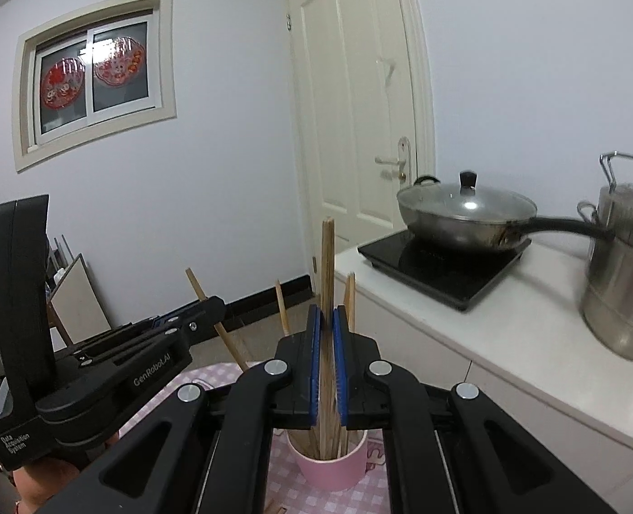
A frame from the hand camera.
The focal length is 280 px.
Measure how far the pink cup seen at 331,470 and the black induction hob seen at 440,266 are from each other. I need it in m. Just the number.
0.402
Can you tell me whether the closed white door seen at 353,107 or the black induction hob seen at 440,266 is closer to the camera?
black induction hob
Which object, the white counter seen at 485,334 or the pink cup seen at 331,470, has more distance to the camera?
white counter
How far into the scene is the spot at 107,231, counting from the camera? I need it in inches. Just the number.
47.1
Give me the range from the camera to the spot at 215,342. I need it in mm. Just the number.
1536
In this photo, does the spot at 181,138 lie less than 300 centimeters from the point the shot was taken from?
Yes
